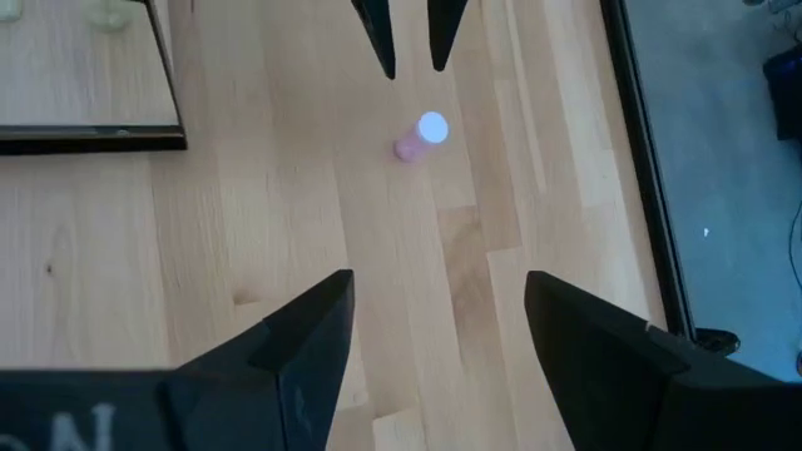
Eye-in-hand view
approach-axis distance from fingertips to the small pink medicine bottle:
239 millimeters.
